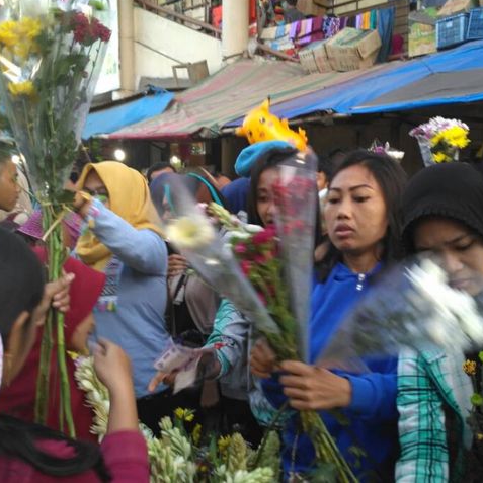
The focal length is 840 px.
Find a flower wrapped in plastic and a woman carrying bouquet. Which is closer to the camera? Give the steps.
Flower wrapped in plastic: pixel (416, 315), depth ≈ 162.0 cm
Woman carrying bouquet: pixel (329, 306), depth ≈ 218.6 cm
Compare the depths: 162.0 < 218.6
Answer: flower wrapped in plastic
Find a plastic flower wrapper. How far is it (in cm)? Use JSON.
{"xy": [298, 235], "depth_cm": 169.8}
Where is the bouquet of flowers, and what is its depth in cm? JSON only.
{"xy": [266, 274], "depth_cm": 170.6}
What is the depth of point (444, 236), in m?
2.187
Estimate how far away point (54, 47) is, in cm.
205.3
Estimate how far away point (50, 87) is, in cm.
204.2
